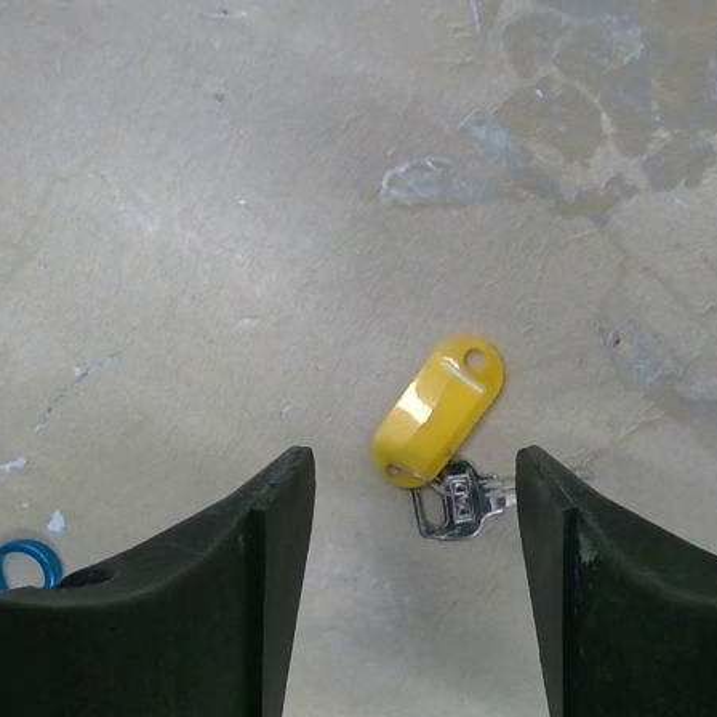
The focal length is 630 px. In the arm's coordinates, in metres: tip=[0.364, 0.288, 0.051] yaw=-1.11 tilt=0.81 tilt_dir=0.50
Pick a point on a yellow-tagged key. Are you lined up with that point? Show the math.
Yellow-tagged key: at (460, 380)
Where the gripper would land, going straight down: (419, 437)
Offset right in the picture ≈ 0.012 m
Offset up in the picture ≈ 0.017 m
Picture right, in the arm's axes = (cos(yaw), sin(yaw)) = (cos(-1.11), sin(-1.11)) = (0.445, -0.896)
Picture up, in the arm's axes = (-sin(yaw), cos(yaw)) = (0.896, 0.445)
Move = offset right · picture right + offset up · picture up = 0.012 · (0.445, -0.896) + 0.017 · (0.896, 0.445) = (0.021, -0.003) m
New position = tip + move = (0.364, 0.288) + (0.021, -0.003) = (0.385, 0.285) m
Length of the move = √(0.021² + (-0.003)²) = 0.021 m
Lined up (within 0.02 m)? 0.021 ≥ 0.02, so no
